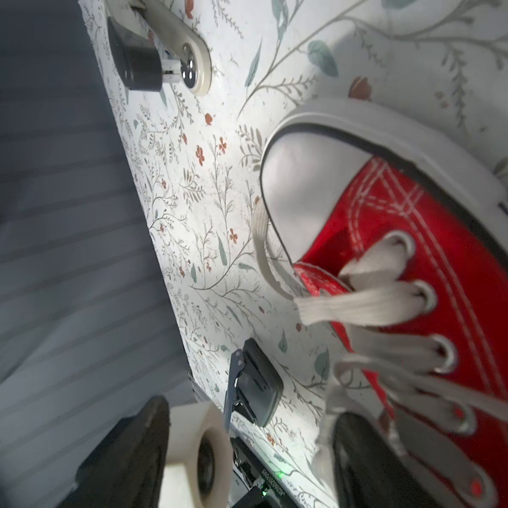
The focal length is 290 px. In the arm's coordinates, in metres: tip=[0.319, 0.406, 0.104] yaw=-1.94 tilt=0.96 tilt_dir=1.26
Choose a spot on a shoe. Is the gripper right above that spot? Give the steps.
Shoe: at (418, 261)
Where the gripper would land: (406, 304)
Offset right in the image: about 0.016 m
Offset up in the image: about 0.046 m
Image right, in the arm's axes = (cos(yaw), sin(yaw)) = (cos(-1.94), sin(-1.94)) = (-0.361, -0.933)
Image up, in the arm's axes = (-sin(yaw), cos(yaw)) = (0.933, -0.361)
Move = offset right * image right + offset up * image up = 0.016 * (-0.361, -0.933) + 0.046 * (0.933, -0.361) = (0.037, -0.032) m
New position = tip + move = (0.319, 0.406) + (0.037, -0.032) = (0.356, 0.374) m
Length of the move = sqrt(0.037^2 + (-0.032)^2) = 0.049 m
Lined up (within 0.02 m)? 0.049 >= 0.02, so no
